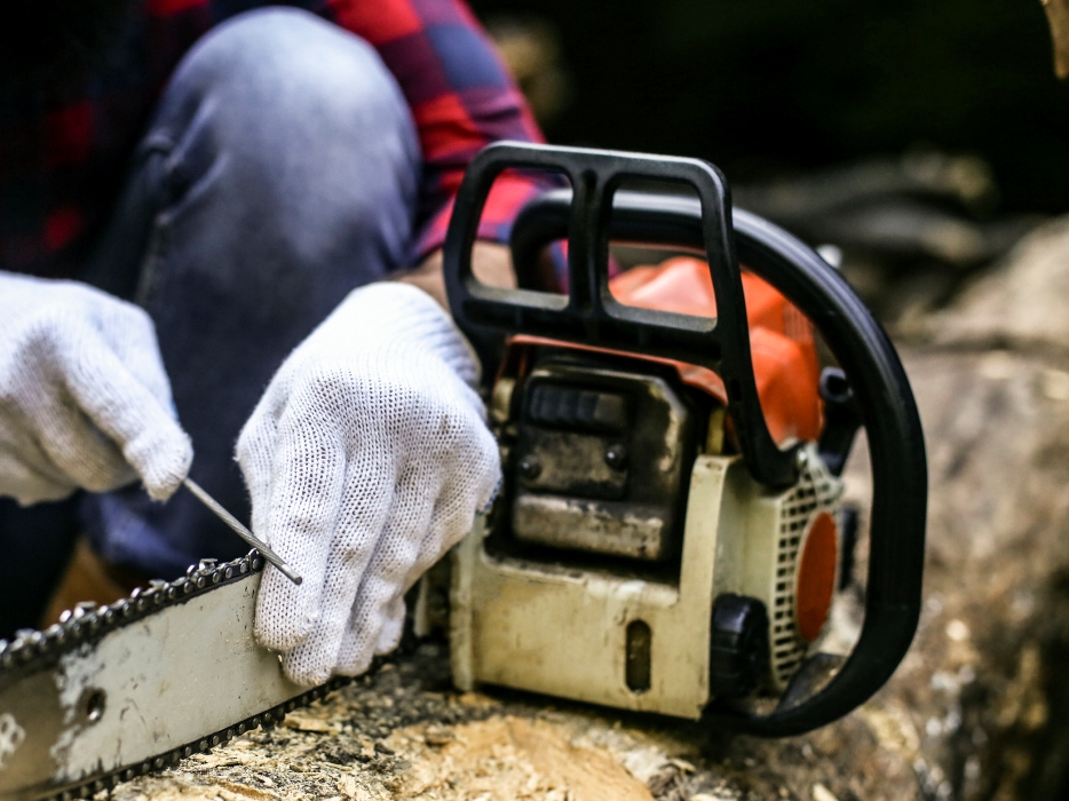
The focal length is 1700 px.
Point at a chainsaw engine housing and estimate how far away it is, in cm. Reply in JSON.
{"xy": [639, 539], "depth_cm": 80.2}
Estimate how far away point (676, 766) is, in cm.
83.4
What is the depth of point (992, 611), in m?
1.101
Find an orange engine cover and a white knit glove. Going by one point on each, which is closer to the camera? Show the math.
Orange engine cover: pixel (765, 339), depth ≈ 85.6 cm
White knit glove: pixel (362, 475), depth ≈ 76.4 cm
Compare the depths: 76.4 < 85.6
Closer to the camera: white knit glove
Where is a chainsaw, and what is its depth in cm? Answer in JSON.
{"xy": [576, 528], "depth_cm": 81.3}
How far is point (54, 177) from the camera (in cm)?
101.9
